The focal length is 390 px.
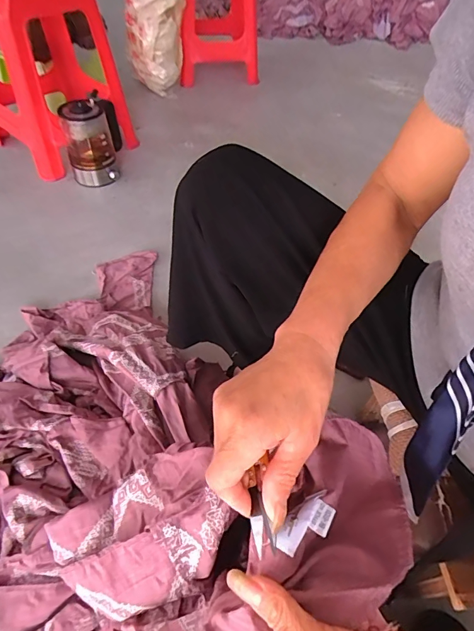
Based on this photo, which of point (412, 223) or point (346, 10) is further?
point (346, 10)

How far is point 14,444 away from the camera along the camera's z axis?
562 millimetres

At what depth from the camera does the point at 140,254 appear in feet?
3.116

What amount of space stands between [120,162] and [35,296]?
504 millimetres

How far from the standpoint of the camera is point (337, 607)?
220 mm

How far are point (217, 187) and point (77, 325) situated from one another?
528 mm

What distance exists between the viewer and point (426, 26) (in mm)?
2019

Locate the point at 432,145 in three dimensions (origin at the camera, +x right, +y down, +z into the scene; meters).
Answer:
(0.142, -0.124, 0.284)

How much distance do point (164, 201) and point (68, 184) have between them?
0.289 metres

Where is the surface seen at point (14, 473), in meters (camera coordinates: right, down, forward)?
(-0.299, 0.213, 0.521)

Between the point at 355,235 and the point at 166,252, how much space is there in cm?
72.0

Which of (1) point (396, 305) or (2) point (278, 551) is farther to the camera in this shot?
(1) point (396, 305)

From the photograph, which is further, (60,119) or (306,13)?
(306,13)

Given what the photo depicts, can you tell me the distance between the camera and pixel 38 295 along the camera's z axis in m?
0.876

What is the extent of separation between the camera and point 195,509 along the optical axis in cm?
32.3

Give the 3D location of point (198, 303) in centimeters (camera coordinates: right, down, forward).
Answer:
(-5.7, -1.7, 58.0)

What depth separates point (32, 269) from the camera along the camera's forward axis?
919 millimetres

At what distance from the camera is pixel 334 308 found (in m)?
0.292

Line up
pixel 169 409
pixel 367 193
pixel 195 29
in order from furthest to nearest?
pixel 195 29 → pixel 169 409 → pixel 367 193

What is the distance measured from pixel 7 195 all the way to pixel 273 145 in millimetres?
1078

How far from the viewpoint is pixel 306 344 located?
27.1 cm

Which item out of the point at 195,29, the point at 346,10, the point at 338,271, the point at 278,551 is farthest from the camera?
the point at 346,10

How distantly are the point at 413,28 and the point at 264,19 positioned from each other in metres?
0.782
